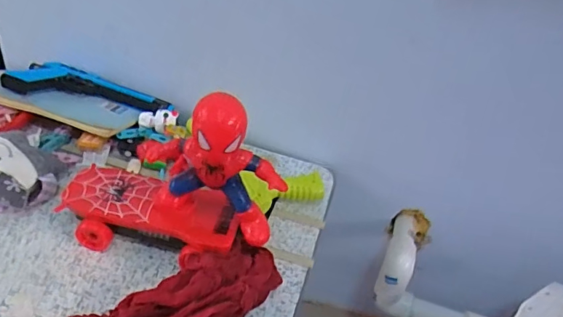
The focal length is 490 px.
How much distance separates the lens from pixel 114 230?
53.4 centimetres

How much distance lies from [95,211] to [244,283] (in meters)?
0.18

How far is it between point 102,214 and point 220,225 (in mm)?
126

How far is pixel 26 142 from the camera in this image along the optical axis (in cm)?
59.7

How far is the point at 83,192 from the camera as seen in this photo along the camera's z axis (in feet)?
1.76

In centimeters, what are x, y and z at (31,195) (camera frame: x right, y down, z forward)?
(-28.8, 4.3, 56.0)

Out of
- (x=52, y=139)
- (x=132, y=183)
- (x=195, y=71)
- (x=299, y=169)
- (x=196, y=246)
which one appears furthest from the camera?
(x=195, y=71)

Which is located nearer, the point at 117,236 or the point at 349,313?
the point at 117,236

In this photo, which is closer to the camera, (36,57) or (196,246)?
(196,246)

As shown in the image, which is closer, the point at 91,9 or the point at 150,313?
the point at 150,313

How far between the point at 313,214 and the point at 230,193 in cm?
16.4

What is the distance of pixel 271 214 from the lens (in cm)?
62.9

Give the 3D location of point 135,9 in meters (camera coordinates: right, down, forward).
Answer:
(-0.240, -0.246, 0.799)

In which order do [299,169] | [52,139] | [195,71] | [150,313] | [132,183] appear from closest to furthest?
1. [150,313]
2. [132,183]
3. [52,139]
4. [299,169]
5. [195,71]

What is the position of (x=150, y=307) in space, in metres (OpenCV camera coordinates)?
(-0.124, 0.141, 0.459)

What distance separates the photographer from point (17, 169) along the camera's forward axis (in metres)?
0.56

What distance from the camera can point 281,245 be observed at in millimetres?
585

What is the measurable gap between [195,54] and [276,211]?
0.38 m

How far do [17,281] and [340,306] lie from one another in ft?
1.83

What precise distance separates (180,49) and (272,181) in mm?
465

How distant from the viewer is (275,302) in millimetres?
518

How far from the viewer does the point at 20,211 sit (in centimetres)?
55.9

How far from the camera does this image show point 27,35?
2.499 ft
